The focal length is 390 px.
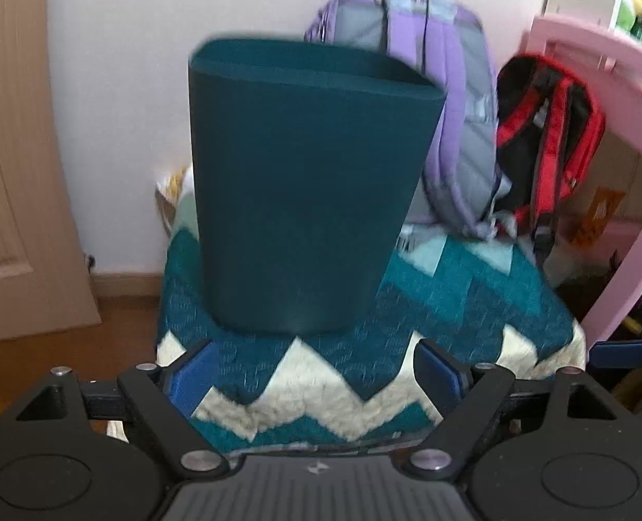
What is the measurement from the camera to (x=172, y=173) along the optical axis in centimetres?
72.8

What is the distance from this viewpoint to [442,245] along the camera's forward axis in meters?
0.609

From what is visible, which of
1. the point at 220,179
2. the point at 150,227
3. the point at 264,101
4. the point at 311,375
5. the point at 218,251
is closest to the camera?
the point at 264,101

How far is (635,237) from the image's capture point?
1.033m

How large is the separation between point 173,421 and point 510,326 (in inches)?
20.11

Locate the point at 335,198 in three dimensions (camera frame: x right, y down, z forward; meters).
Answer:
(0.012, -0.050, 0.310)

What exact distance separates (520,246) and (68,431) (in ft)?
2.330

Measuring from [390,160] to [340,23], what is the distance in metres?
0.359

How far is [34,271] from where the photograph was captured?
2.151 ft

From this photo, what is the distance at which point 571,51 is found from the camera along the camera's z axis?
54.9 centimetres

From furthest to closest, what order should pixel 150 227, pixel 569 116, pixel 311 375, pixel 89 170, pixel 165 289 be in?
pixel 150 227
pixel 89 170
pixel 569 116
pixel 165 289
pixel 311 375

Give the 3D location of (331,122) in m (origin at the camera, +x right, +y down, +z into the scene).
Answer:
(0.008, -0.097, 0.262)

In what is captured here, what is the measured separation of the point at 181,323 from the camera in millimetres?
414

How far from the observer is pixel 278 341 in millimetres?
419

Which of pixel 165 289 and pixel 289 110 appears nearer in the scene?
pixel 289 110

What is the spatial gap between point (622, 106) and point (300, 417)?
68.3 centimetres

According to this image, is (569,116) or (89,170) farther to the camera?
(89,170)

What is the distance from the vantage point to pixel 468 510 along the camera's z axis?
0.048 metres

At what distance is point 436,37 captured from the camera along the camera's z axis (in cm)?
52.8

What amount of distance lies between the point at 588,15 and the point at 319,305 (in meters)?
0.719

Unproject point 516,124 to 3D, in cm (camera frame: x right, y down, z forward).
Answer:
(37.2, -25.6, 64.1)

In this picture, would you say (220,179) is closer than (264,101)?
No

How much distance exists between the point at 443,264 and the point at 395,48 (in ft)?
1.090
